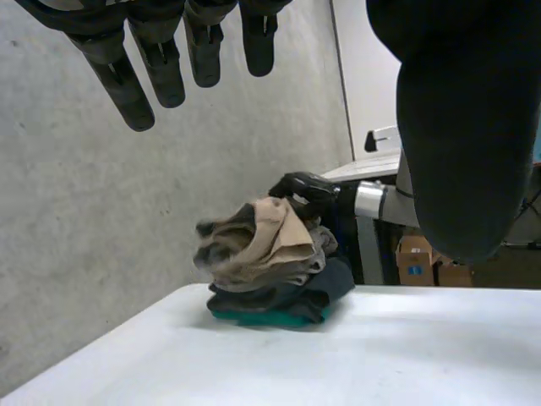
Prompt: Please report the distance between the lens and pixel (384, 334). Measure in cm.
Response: 51.1 cm from the camera.

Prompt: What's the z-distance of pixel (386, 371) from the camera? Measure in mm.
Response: Its depth is about 428 mm.

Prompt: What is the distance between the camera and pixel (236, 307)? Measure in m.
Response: 0.607 m from the camera.

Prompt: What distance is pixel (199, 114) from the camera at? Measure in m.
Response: The camera is 1.052 m from pixel (199, 114).

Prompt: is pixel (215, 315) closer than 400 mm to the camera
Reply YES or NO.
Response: NO.

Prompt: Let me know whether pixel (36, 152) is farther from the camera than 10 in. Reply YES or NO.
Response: YES.

